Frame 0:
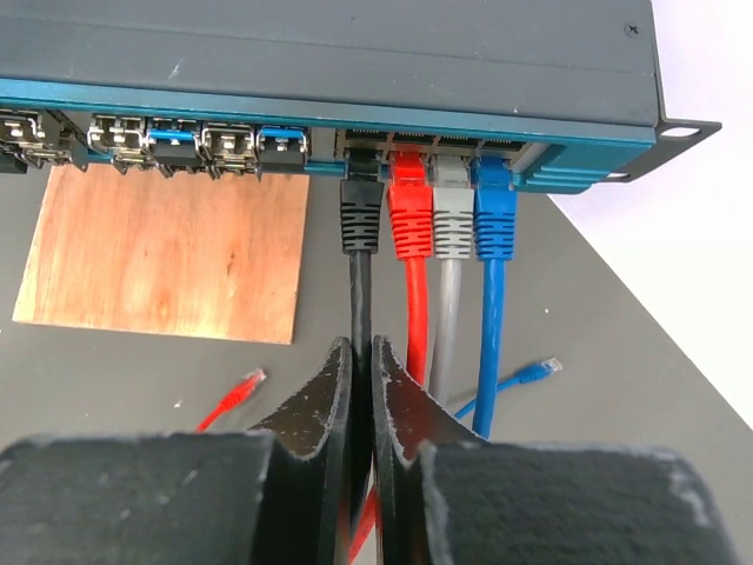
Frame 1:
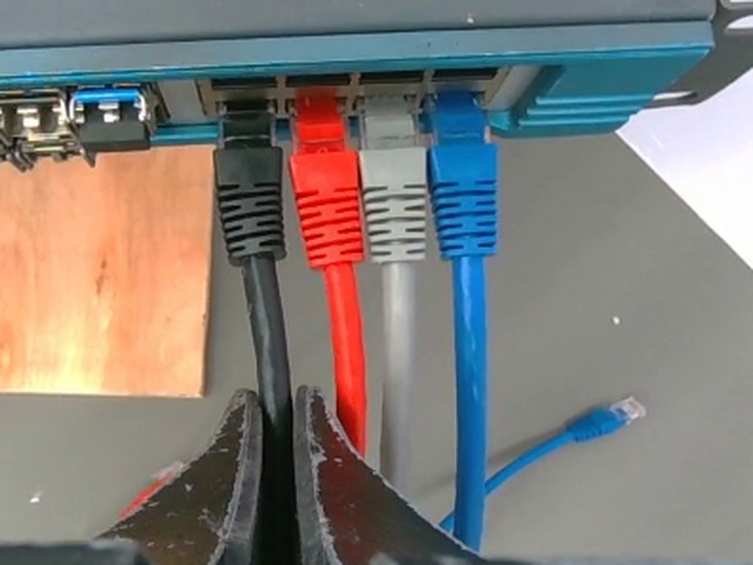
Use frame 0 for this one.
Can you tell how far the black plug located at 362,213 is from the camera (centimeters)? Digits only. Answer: 14.3
